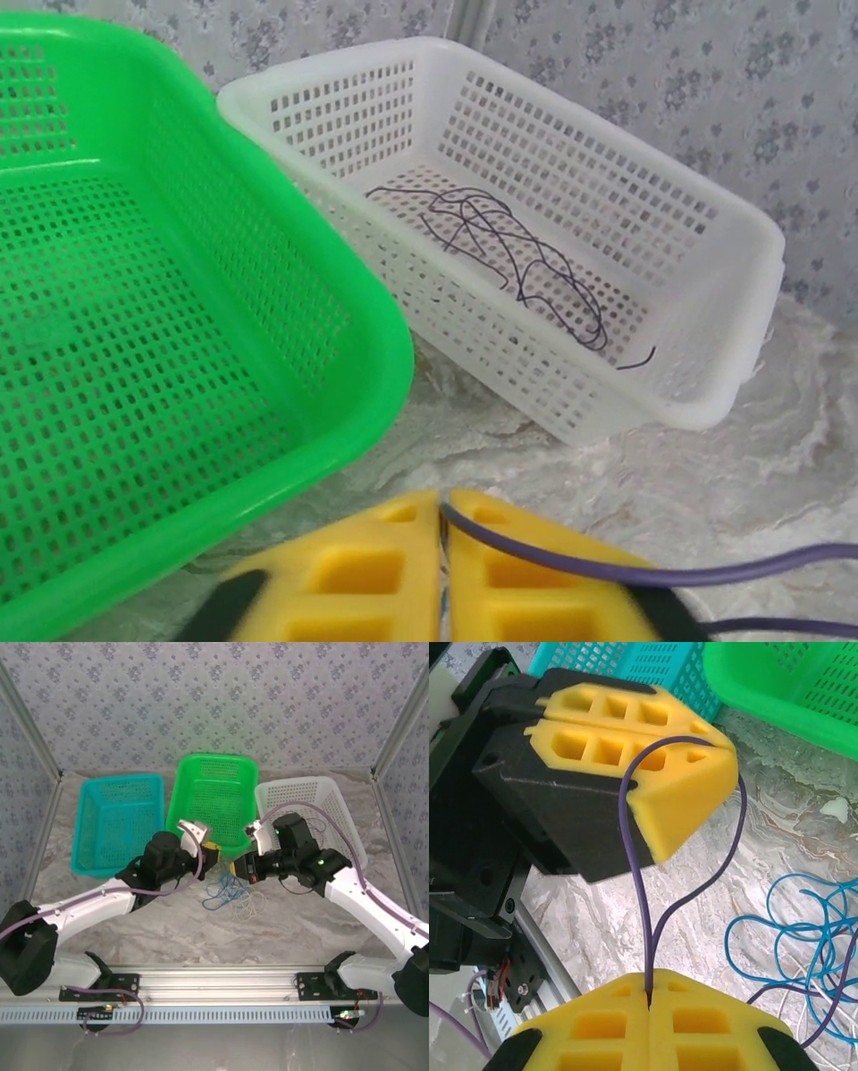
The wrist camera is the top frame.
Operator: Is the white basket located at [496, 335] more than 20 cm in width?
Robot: Yes
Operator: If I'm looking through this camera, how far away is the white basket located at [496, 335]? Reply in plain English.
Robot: The camera is separated from the white basket located at [496, 335] by 294 mm.
